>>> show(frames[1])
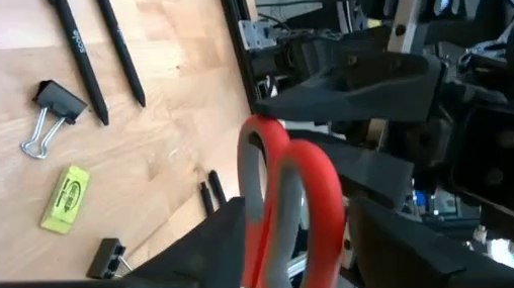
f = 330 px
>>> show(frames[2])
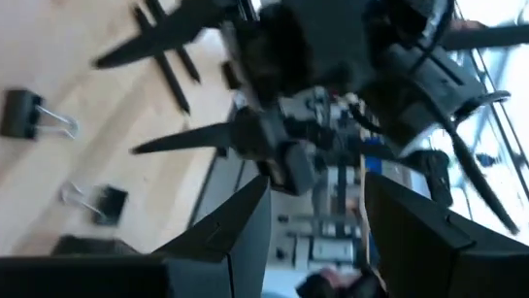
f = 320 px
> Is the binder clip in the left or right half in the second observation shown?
left
